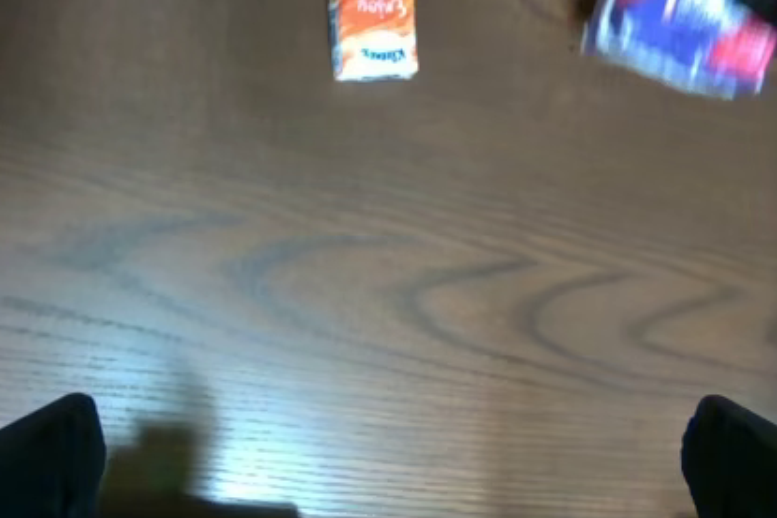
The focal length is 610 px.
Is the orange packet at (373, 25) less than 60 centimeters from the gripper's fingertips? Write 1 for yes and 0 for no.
1
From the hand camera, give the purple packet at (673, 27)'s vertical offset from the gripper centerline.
Up 0.1 centimeters.
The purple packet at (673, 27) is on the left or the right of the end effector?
Right.
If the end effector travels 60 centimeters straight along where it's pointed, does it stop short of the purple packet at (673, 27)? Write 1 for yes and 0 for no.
0
